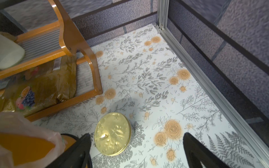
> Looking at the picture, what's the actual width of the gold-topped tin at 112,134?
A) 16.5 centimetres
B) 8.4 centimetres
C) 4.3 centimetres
B
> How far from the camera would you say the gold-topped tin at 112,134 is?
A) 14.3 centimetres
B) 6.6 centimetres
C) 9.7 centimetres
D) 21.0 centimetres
D
